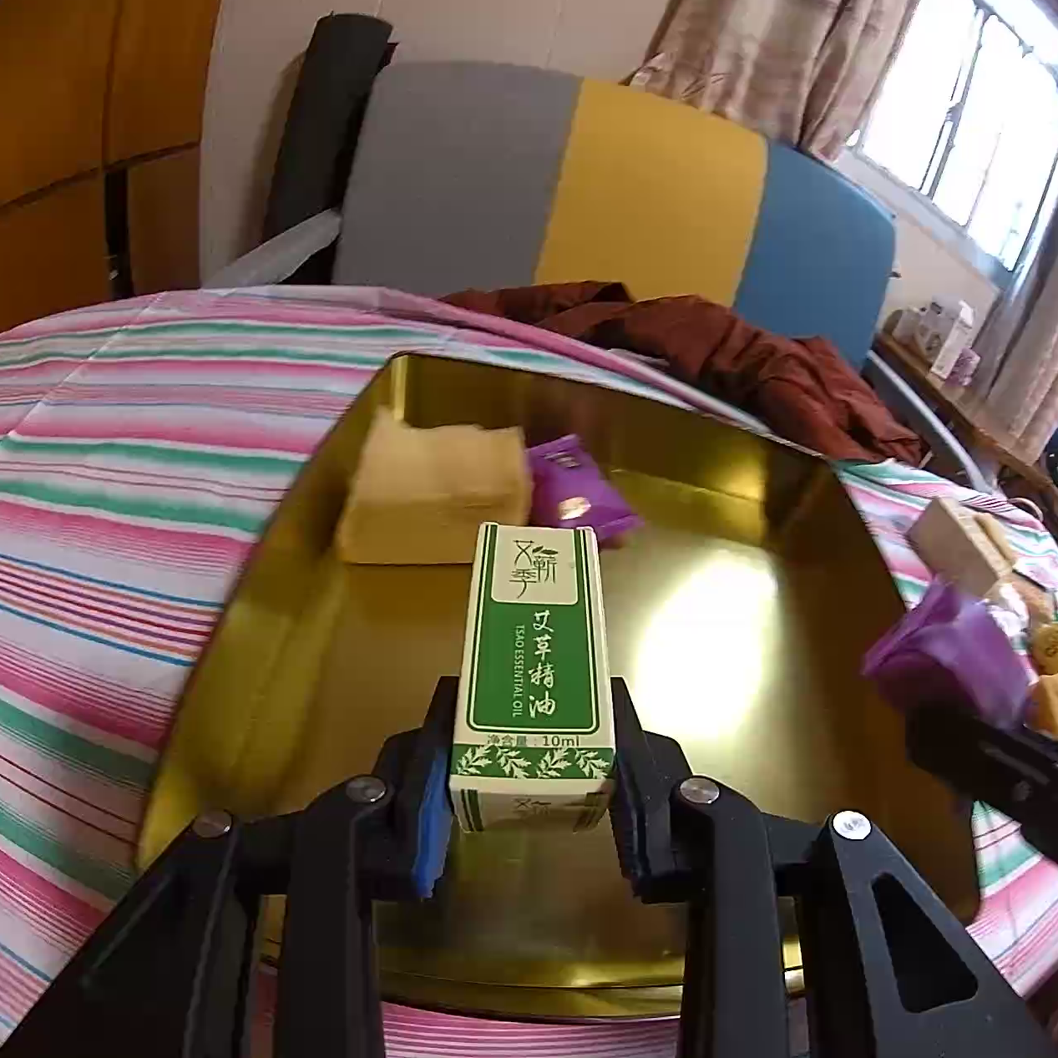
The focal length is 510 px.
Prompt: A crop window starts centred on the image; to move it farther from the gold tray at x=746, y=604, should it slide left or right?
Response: left

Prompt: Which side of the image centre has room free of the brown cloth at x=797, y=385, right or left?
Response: left

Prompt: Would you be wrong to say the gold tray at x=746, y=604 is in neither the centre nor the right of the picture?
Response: yes

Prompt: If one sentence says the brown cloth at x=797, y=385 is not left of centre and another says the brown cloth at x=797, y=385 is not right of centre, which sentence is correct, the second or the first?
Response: the first

